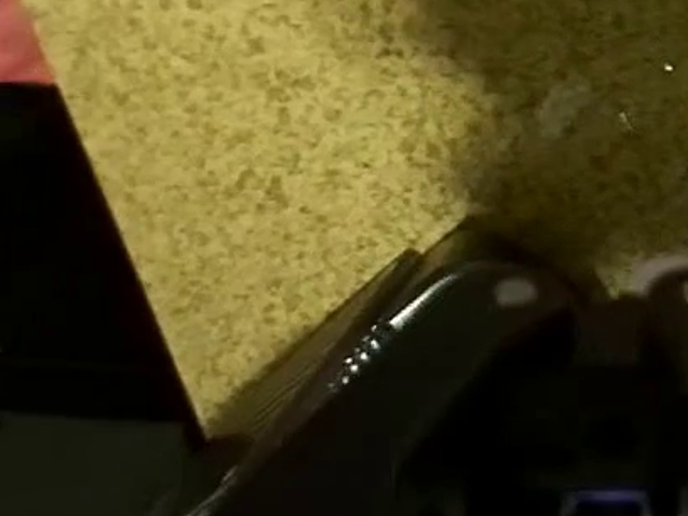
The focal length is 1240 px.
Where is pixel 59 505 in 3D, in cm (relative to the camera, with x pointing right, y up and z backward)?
(-17.7, -15.7, -88.5)

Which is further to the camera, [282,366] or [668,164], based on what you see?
[282,366]

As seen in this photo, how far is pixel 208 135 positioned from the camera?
2.052 feet

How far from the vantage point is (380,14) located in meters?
0.542

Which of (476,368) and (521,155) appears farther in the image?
(521,155)

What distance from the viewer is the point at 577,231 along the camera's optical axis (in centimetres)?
55.5

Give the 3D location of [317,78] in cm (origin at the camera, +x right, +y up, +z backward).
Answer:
(-1.2, 8.2, -57.7)

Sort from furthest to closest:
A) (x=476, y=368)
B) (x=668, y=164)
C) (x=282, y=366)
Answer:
(x=282, y=366), (x=668, y=164), (x=476, y=368)

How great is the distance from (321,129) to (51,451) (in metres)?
0.364

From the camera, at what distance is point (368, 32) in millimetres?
551

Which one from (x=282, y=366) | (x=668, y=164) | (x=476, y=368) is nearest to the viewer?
(x=476, y=368)

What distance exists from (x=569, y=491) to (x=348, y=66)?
45.6 cm

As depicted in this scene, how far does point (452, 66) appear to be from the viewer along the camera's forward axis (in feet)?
1.766

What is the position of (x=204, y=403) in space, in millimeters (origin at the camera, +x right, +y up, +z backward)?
(-73, -79, -726)

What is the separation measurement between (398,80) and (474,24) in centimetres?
5.0

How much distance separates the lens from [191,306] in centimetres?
68.9

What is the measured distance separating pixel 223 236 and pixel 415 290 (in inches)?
5.65

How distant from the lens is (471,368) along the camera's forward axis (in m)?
0.114

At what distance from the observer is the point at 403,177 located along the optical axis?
0.584 metres

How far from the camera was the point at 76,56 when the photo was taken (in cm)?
63.9

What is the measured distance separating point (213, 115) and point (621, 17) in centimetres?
21.7

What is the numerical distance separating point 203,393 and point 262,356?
0.179 ft

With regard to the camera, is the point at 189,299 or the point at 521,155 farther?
the point at 189,299
